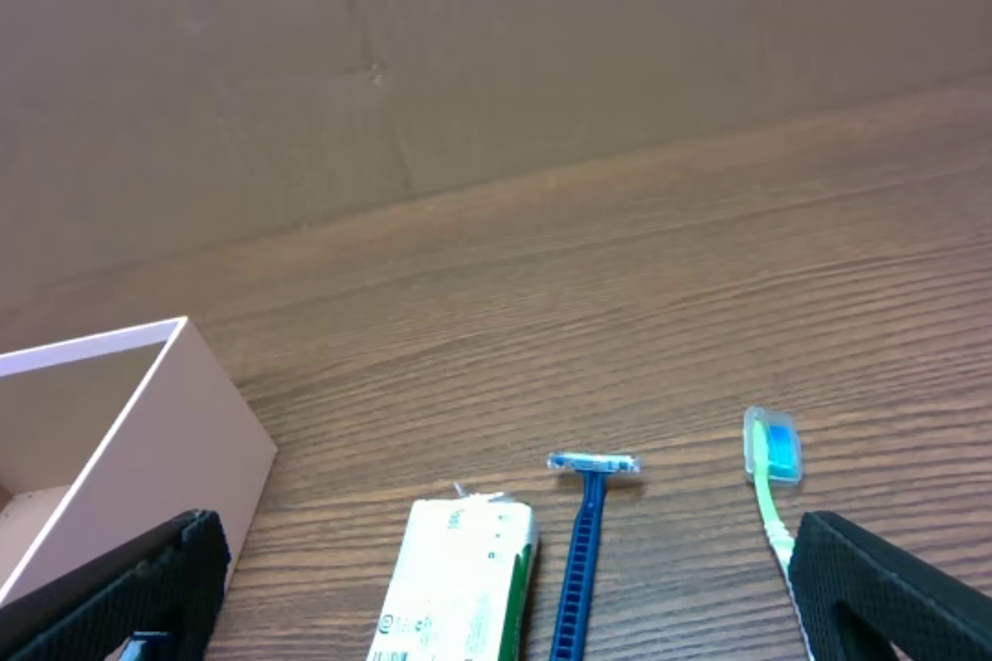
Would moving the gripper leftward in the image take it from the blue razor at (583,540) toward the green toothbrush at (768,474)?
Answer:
No
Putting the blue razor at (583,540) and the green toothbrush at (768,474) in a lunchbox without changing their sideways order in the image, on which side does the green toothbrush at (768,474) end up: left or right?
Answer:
Right
